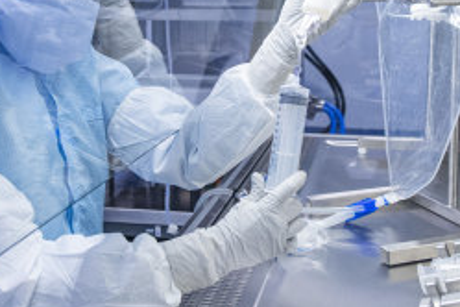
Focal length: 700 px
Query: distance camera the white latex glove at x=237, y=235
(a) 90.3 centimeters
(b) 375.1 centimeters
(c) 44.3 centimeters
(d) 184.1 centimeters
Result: a
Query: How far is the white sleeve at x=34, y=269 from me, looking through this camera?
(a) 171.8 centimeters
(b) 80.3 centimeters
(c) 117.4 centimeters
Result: b
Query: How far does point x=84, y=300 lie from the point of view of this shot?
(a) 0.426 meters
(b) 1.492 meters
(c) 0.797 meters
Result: c
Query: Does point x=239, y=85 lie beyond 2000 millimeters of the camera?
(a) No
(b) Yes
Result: a
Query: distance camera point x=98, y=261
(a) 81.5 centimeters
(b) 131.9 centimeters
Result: a
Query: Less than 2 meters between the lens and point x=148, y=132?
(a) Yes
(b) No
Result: a
